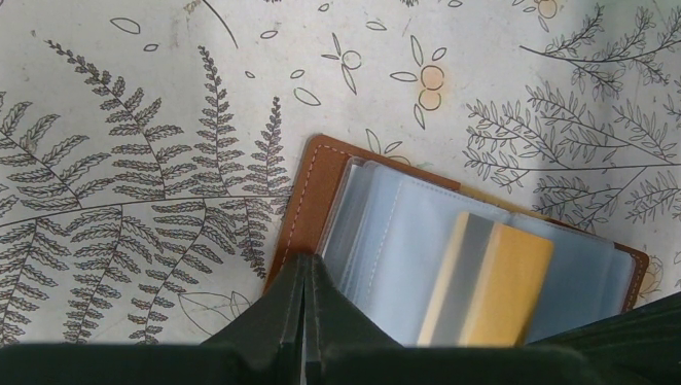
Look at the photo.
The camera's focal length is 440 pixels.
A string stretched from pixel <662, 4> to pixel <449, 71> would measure 0.108m.
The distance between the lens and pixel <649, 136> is 0.201m.
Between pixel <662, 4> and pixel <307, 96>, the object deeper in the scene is pixel <662, 4>.
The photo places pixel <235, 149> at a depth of 0.144m.
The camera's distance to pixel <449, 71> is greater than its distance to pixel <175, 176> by 0.029m.
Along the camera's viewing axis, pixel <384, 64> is 0.159m out.
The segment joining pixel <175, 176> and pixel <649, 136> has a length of 0.199m.
